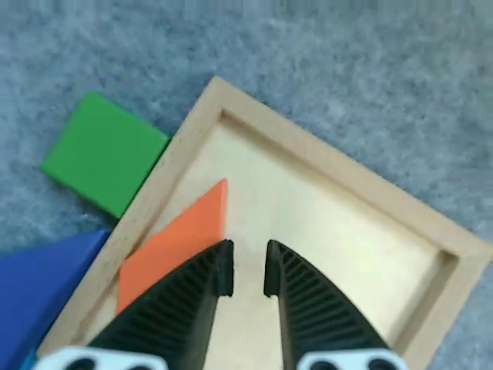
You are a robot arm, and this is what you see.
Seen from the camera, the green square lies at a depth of 12.8 cm.
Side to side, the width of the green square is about 3.4 cm.
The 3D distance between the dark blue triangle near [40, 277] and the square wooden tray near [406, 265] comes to 13.3 cm.
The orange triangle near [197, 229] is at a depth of 12.6 cm.
